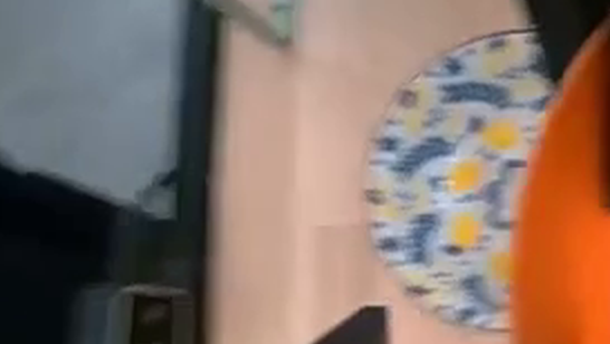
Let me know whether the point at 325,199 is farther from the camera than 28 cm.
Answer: yes
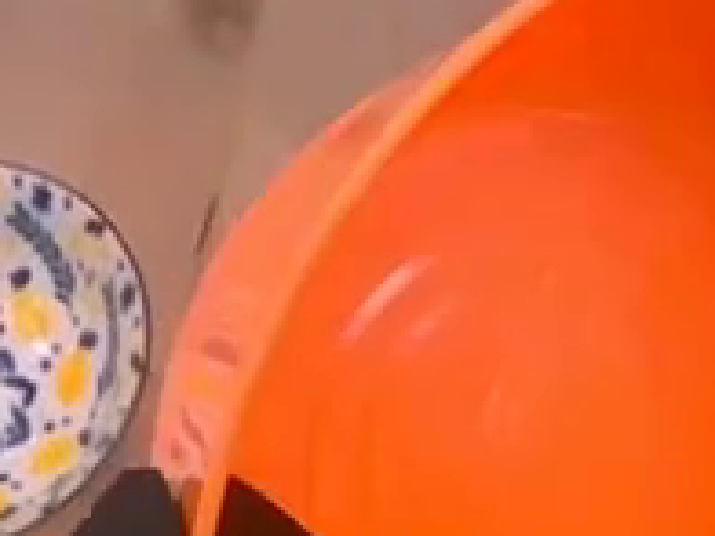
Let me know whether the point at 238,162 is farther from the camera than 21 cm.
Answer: yes
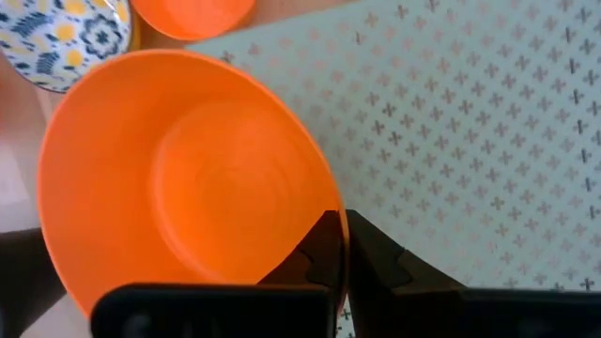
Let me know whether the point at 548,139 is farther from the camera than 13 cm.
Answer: yes
